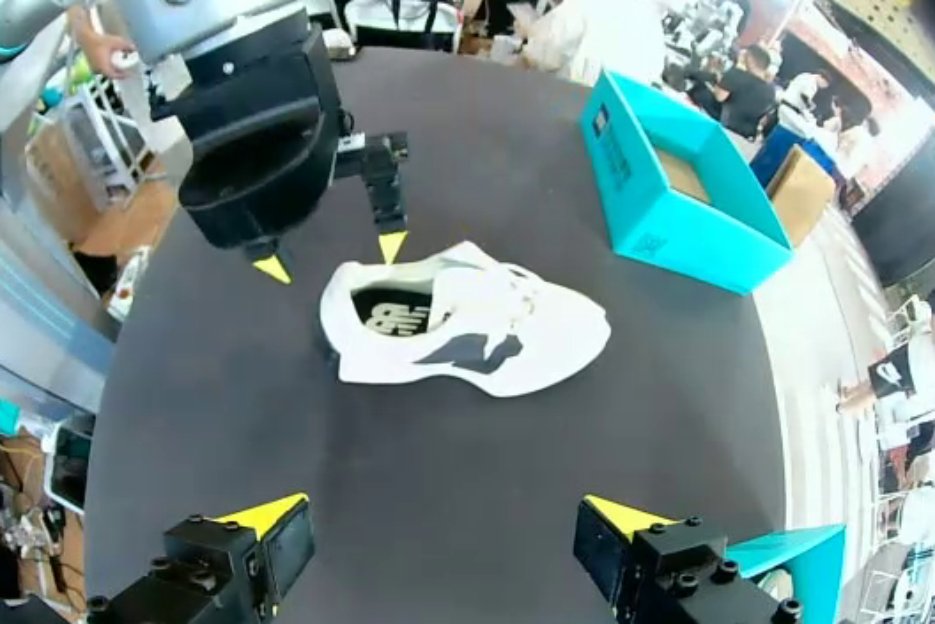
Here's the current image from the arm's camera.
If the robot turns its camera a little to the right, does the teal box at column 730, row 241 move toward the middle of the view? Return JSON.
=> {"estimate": "yes"}
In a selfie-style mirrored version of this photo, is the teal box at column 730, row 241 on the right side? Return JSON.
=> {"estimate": "no"}
